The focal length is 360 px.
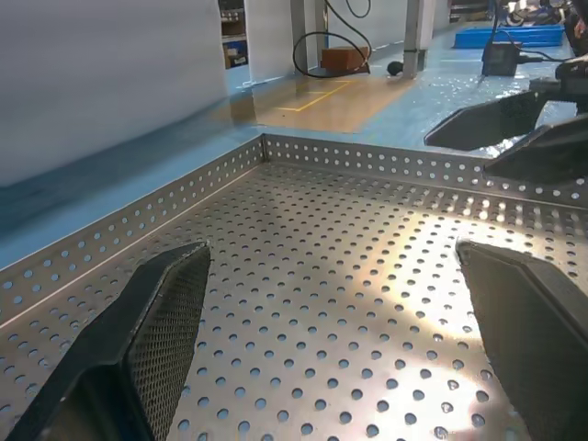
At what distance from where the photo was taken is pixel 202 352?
227mm

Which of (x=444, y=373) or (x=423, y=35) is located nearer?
(x=444, y=373)

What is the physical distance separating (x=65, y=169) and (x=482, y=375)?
56.1 cm

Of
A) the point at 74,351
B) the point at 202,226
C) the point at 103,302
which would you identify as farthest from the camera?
the point at 202,226

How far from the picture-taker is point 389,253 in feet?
0.980

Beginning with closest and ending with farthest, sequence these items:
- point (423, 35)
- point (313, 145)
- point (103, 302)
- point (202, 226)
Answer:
point (103, 302) → point (202, 226) → point (313, 145) → point (423, 35)

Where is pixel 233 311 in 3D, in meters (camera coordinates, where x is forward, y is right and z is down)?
(0.254, -0.042, 0.063)

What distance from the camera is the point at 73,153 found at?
0.540m

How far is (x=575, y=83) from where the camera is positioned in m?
0.200

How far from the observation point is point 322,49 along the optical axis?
0.997 m

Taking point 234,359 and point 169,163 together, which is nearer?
point 234,359

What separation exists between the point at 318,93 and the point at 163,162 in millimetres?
411

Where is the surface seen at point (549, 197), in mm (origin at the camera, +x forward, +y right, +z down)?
(338, 241, -24)

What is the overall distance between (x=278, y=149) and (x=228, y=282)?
23.7cm

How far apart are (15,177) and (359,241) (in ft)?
1.541

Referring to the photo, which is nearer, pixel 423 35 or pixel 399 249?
pixel 399 249

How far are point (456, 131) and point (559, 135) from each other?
0.077 meters

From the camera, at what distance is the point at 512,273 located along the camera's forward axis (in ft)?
0.255

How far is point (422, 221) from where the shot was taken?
1.094 feet

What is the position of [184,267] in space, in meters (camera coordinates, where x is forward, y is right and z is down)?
(0.083, -0.025, 0.010)

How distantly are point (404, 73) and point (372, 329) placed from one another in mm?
764

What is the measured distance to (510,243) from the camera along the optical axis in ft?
0.971

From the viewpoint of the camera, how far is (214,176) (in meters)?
0.415
